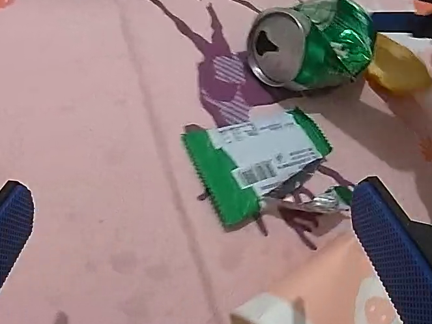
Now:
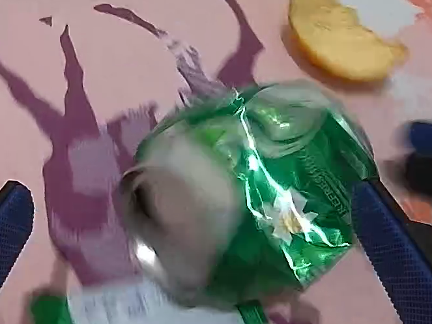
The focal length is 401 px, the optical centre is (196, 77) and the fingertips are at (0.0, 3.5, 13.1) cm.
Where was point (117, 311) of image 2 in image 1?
[240, 132]
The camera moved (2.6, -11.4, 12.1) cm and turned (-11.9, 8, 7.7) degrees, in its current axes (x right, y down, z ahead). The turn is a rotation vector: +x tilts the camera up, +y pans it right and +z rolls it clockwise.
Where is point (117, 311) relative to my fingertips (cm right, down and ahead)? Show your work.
Same point in image 1: (240, 132)
Lens distortion: too large to triangulate
Depth ≈ 14.1 cm
Right of the camera ≈ -3.2 cm
Down from the camera ≈ 9.5 cm
From the fingertips = (right, down, depth) − fingertips = (-3.2, 9.5, 14.1) − (0.0, 3.5, 13.1) = (-3.2, 6.0, 1.0) cm
Between the fingers? no
